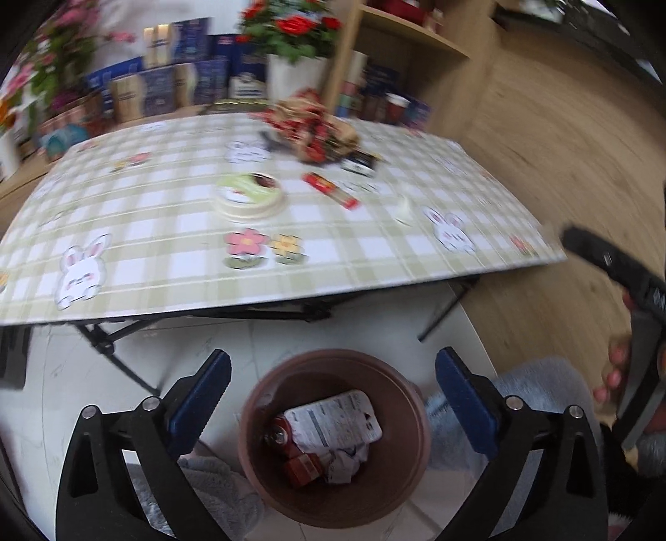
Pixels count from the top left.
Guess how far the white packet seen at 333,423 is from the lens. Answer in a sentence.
The white packet seen at 333,423 sits about 0.422 metres away.
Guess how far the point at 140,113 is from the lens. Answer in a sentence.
The point at 140,113 sits about 0.525 metres away.
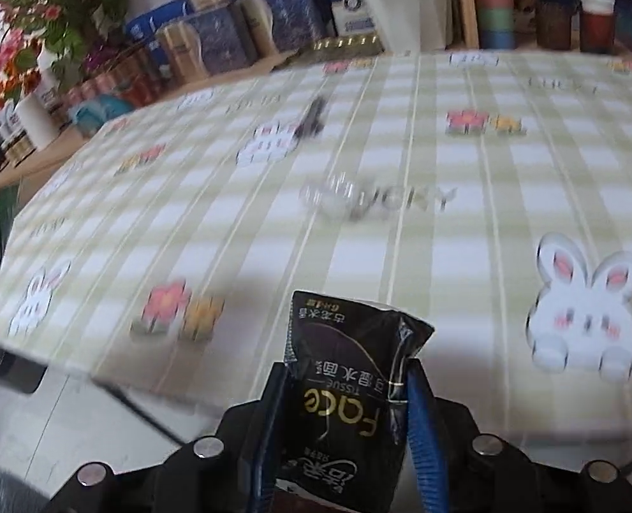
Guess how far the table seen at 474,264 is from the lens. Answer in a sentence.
The table seen at 474,264 sits about 0.227 metres away.
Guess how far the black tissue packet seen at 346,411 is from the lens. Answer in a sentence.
The black tissue packet seen at 346,411 sits about 0.106 metres away.
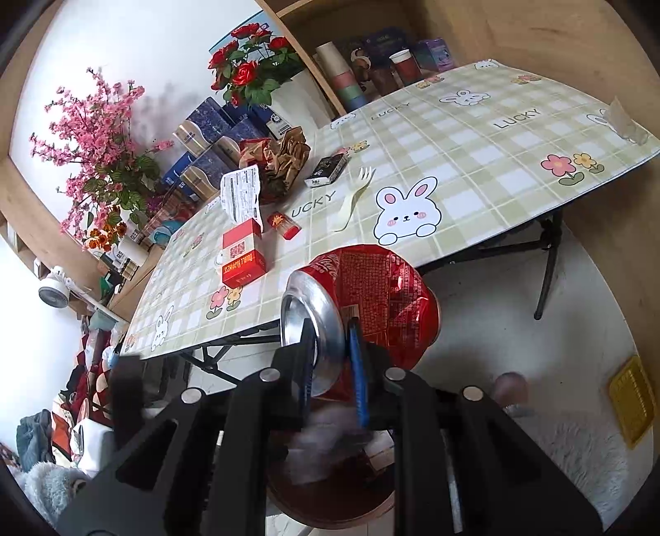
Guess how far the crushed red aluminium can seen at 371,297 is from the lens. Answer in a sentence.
The crushed red aluminium can seen at 371,297 sits about 0.144 metres away.
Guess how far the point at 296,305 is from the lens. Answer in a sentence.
The point at 296,305 sits about 0.132 metres away.
